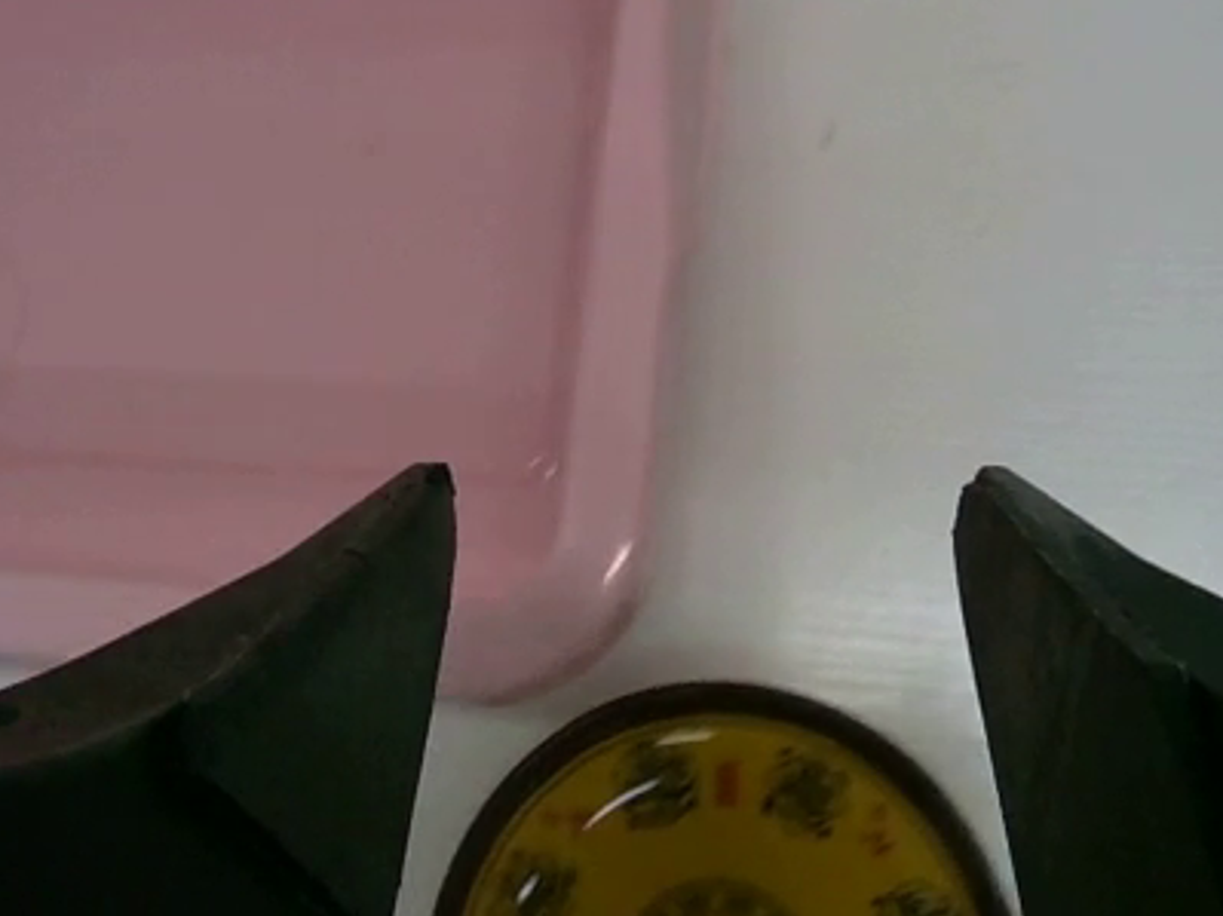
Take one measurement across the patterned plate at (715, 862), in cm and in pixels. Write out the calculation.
Actual size ≈ 13.6 cm
Edge pixels: (458, 860), (982, 860)
Size in the image = 982 - 458 = 524 px
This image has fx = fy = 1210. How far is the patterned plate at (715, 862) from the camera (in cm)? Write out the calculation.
Depth = focal length · actual size / size in the image = 1210 · 13.6 / 524 = 31.4 cm
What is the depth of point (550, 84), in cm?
39.6
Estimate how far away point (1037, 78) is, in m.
0.378
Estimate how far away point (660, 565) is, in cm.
34.4
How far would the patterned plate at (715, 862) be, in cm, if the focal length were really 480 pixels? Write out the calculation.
Depth = focal length · actual size / size in the image = 480 · 13.6 / 524 = 12.5 cm
